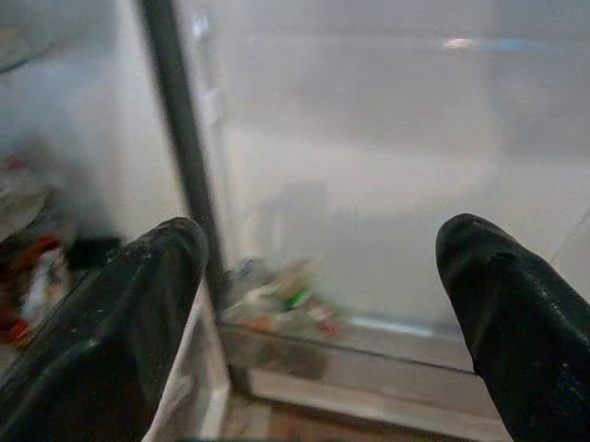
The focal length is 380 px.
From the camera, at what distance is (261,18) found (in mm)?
339

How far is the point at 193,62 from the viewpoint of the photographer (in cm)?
36.9

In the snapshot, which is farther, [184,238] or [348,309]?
[348,309]

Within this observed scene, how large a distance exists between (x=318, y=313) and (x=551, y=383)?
0.42 meters

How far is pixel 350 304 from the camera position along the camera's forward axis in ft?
1.69

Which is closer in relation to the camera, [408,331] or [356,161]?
[356,161]

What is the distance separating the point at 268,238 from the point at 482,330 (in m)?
0.42

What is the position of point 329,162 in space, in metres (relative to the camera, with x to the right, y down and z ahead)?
(0.038, -0.064, 0.408)

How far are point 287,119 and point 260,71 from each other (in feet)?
0.18

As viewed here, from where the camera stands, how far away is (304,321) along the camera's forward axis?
0.47 meters

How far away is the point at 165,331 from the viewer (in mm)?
76

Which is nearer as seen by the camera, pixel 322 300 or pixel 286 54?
pixel 286 54

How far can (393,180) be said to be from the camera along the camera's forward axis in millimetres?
397

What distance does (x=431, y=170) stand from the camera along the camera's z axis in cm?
38.0

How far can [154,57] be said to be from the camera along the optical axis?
15.02 inches

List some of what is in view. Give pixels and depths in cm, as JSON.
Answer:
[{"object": "bottom door rack", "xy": [304, 322], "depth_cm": 47.0}]

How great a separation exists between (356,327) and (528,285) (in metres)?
0.47

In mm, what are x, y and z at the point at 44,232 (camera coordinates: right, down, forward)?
(-309, 13, 461)
